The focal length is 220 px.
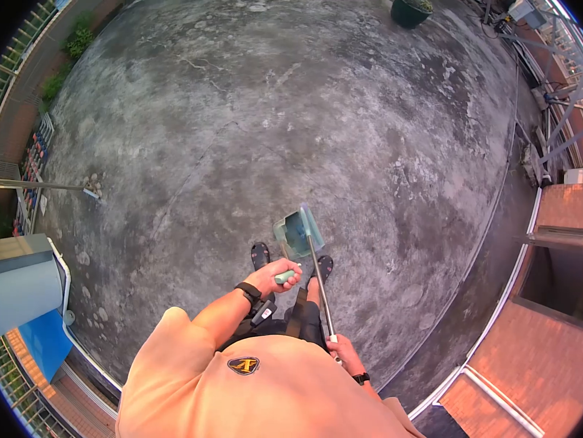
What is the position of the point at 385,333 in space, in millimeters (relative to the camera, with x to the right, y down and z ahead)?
(628, 765, 1266)

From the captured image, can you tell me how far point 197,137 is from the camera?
117.9 cm

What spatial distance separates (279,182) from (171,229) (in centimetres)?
70.5

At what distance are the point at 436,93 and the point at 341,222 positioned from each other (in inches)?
47.76

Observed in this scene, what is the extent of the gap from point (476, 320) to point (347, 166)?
5.693 feet

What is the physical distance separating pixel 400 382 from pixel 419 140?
1880 millimetres

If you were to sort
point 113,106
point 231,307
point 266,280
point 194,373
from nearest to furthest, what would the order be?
1. point 194,373
2. point 231,307
3. point 266,280
4. point 113,106

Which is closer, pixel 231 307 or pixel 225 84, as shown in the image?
pixel 231 307

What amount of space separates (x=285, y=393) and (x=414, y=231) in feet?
4.318

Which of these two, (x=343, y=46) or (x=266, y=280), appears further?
(x=343, y=46)

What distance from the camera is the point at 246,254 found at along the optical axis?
4.024ft

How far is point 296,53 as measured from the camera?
3.821 ft

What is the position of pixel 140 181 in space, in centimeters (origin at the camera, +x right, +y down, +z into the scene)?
(-94.7, -23.4, 115.2)

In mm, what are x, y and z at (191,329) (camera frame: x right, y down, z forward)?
(-166, 181, 310)

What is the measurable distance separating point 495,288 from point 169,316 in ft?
7.452

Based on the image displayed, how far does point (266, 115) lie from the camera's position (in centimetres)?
119.9

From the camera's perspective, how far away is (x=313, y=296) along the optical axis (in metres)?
0.962

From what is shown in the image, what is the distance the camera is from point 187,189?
3.932 feet

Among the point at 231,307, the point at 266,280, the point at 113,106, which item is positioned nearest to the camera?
the point at 231,307

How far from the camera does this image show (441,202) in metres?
1.241

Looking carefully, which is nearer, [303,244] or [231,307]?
[231,307]

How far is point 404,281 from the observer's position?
1249 millimetres

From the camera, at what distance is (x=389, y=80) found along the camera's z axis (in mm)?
1186
